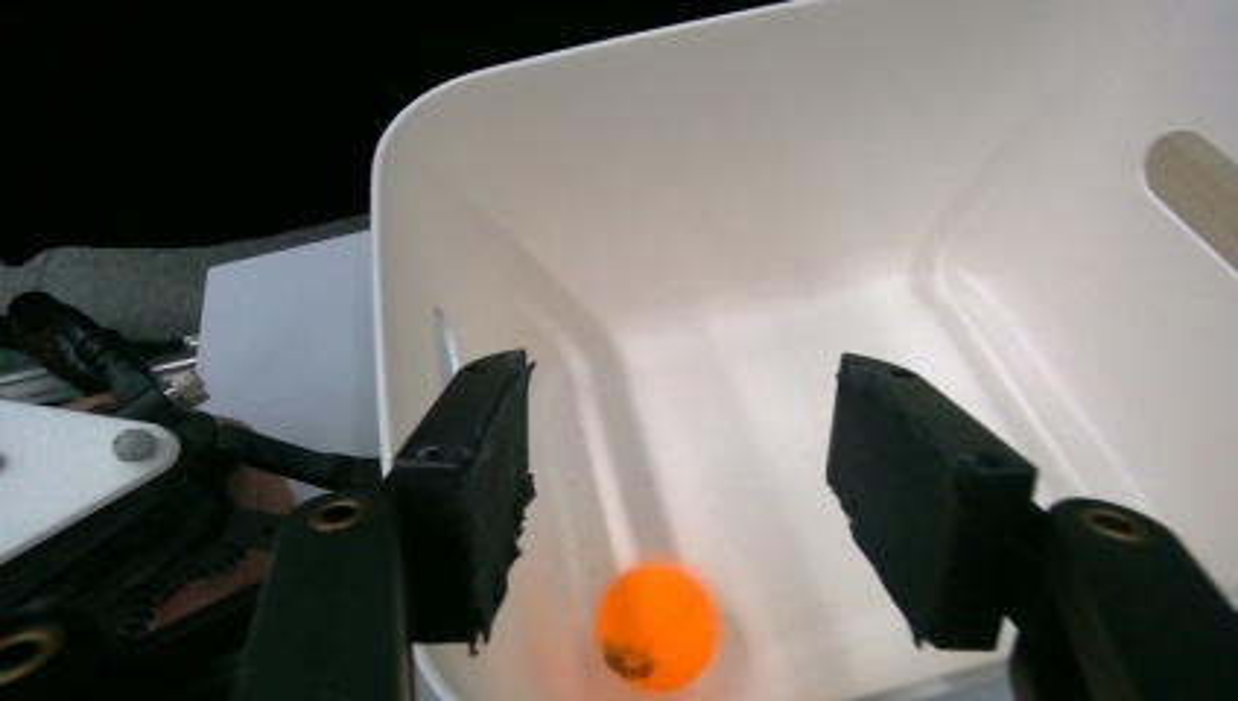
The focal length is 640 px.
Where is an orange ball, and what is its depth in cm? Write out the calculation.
Position in the image: (655, 623)
Edges: (597, 627), (719, 627)
Apparent span = 719 - 597 = 122 px
Real span ≈ 4.5 cm
Depth = focal length · real span / apparent span = 640 · 4.5 / 122 = 23.6 cm
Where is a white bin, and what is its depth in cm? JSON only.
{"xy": [819, 220], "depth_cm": 28.1}
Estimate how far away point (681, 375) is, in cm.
29.5
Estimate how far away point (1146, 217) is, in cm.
22.9
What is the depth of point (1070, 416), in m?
0.266
